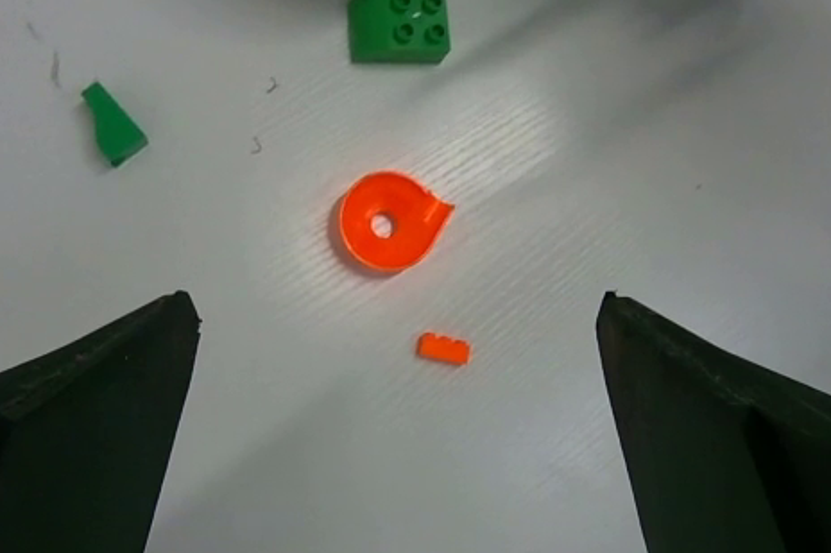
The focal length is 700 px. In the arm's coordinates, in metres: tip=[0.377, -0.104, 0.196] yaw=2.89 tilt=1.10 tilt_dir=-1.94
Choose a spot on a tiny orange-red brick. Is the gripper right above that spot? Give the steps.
Tiny orange-red brick: pixel (445, 349)
Where the gripper would land: (319, 352)
Offset right in the picture ≈ 0.060 m
Offset up in the picture ≈ 0.001 m
Picture right, in the arm's axes = (cos(yaw), sin(yaw)) = (cos(2.89), sin(2.89)) = (-0.969, 0.249)
Picture up, in the arm's axes = (-sin(yaw), cos(yaw)) = (-0.249, -0.969)
Move = offset right × picture right + offset up × picture up = 0.060 × (-0.969, 0.249) + 0.001 × (-0.249, -0.969) = (-0.058, 0.014) m
New position = tip + move = (0.377, -0.104) + (-0.058, 0.014) = (0.319, -0.090) m
Distance to move = √((-0.058)² + 0.014²) = 0.060 m
Lined up (within 0.02 m)? 0.060 ≥ 0.02, so no
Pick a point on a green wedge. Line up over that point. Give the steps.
Green wedge: pixel (115, 126)
Where the gripper would land: (319, 352)
Offset right in the picture ≈ -0.093 m
Offset up in the picture ≈ 0.097 m
Picture right, in the arm's axes = (cos(yaw), sin(yaw)) = (cos(2.89), sin(2.89)) = (-0.969, 0.249)
Picture up, in the arm's axes = (-sin(yaw), cos(yaw)) = (-0.249, -0.969)
Move = offset right × picture right + offset up × picture up = -0.093 × (-0.969, 0.249) + 0.097 × (-0.249, -0.969) = (0.066, -0.117) m
New position = tip + move = (0.377, -0.104) + (0.066, -0.117) = (0.443, -0.221) m
Distance to move = √(0.066² + (-0.117)²) = 0.134 m
Already lined up (within 0.02 m)? 0.134 ≥ 0.02, so no
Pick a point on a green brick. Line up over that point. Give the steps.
Green brick: pixel (400, 25)
Where the gripper would land: (319, 352)
Offset right in the picture ≈ 0.033 m
Offset up in the picture ≈ 0.156 m
Picture right, in the arm's axes = (cos(yaw), sin(yaw)) = (cos(2.89), sin(2.89)) = (-0.969, 0.249)
Picture up, in the arm's axes = (-sin(yaw), cos(yaw)) = (-0.249, -0.969)
Move = offset right × picture right + offset up × picture up = 0.033 × (-0.969, 0.249) + 0.156 × (-0.249, -0.969) = (-0.071, -0.143) m
New position = tip + move = (0.377, -0.104) + (-0.071, -0.143) = (0.306, -0.247) m
Distance to move = √((-0.071)² + (-0.143)²) = 0.160 m
Already lined up (within 0.02 m)? 0.160 ≥ 0.02, so no
